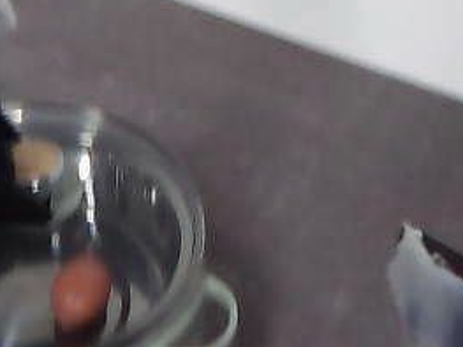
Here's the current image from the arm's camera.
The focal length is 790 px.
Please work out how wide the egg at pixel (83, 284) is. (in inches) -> 1.7in
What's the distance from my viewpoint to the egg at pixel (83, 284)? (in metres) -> 0.580m
